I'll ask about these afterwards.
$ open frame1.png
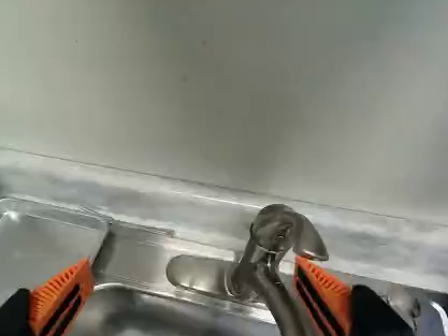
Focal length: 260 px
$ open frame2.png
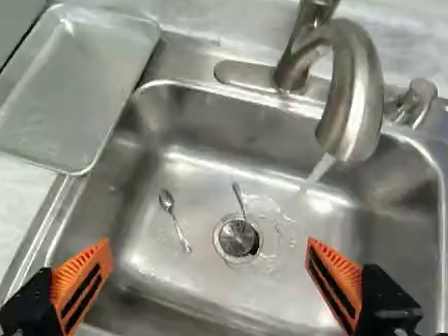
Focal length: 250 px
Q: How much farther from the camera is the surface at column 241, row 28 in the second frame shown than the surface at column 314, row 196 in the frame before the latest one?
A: 8.6cm.
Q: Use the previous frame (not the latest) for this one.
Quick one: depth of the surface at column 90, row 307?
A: Approximately 35.9cm.
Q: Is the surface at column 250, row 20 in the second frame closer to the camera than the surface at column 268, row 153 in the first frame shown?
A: No.
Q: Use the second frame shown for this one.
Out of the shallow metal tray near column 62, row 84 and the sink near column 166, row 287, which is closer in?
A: The shallow metal tray.
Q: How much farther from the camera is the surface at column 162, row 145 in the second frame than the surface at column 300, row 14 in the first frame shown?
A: 34.2cm.
